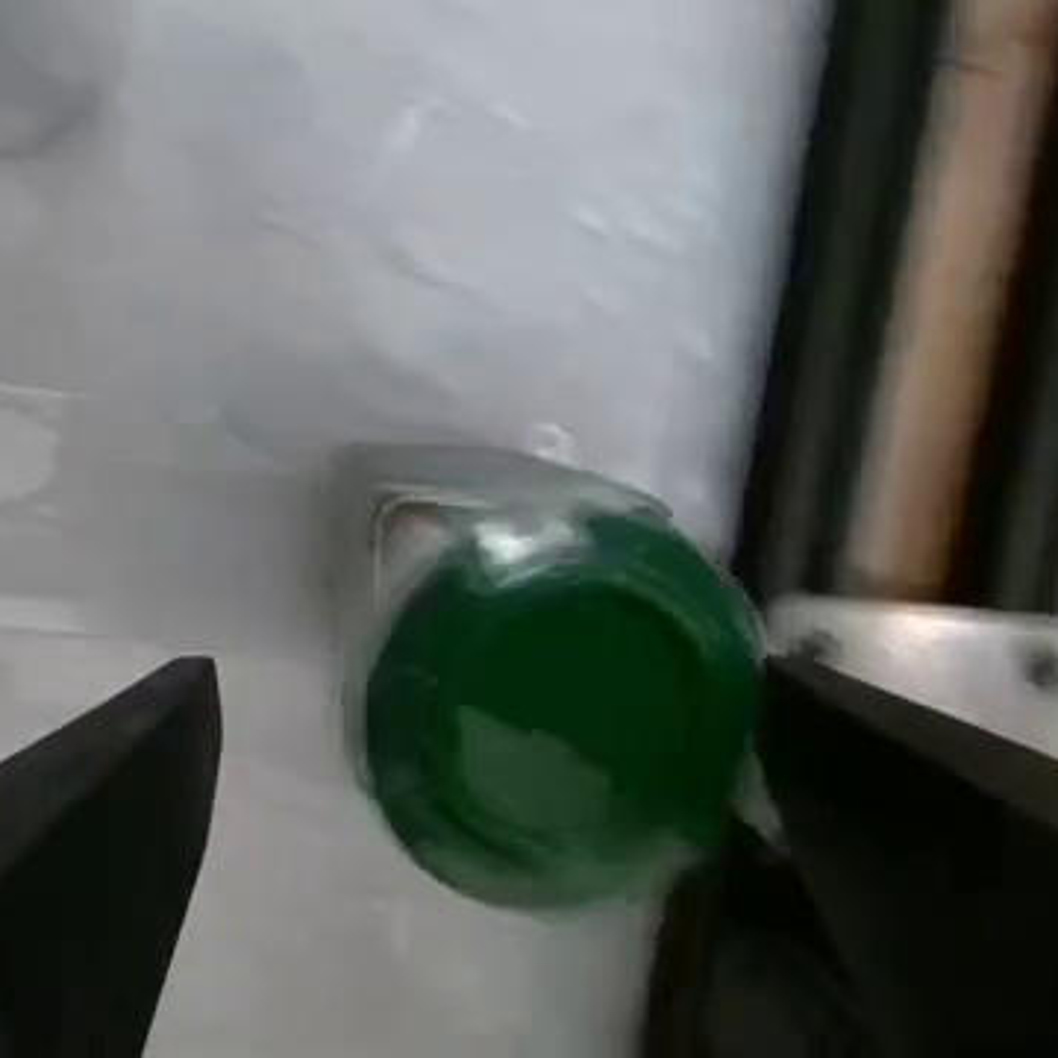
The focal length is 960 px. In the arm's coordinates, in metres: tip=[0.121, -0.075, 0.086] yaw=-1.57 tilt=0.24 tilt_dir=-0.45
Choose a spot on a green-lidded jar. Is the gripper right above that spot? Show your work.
Green-lidded jar: at (565, 721)
Spot straight below the gripper: (501, 698)
Gap right in the picture ≈ 0.005 m
Gap up in the picture ≈ 0.000 m
Picture right, in the arm's axes = (cos(yaw), sin(yaw)) = (cos(-1.57), sin(-1.57)) = (0.001, -1.000)
Picture up, in the arm's axes = (-sin(yaw), cos(yaw)) = (1.000, 0.001)
Move = gap right × picture right + gap up × picture up = 0.005 × (0.001, -1.000) + 0.000 × (1.000, 0.001) = (0.000, -0.005) m
New position = tip + move = (0.121, -0.075) + (0.000, -0.005) = (0.121, -0.080) m
Distance to move = √(0.000² + (-0.005)²) = 0.005 m
Lined up (within 0.02 m)? 0.005 < 0.02, so yes
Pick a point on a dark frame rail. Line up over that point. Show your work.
Dark frame rail: at (862, 295)
Spot straight below the gripper: (501, 698)
Gap right in the picture ≈ 0.094 m
Gap up in the picture ≈ 0.055 m
Picture right, in the arm's axes = (cos(yaw), sin(yaw)) = (cos(-1.57), sin(-1.57)) = (0.001, -1.000)
Picture up, in the arm's axes = (-sin(yaw), cos(yaw)) = (1.000, 0.001)
Move = gap right × picture right + gap up × picture up = 0.094 × (0.001, -1.000) + 0.055 × (1.000, 0.001) = (0.055, -0.094) m
New position = tip + move = (0.121, -0.075) + (0.055, -0.094) = (0.176, -0.169) m
Distance to move = √(0.055² + (-0.094)²) = 0.109 m
Already lined up (within 0.02 m)? 0.109 ≥ 0.02, so no
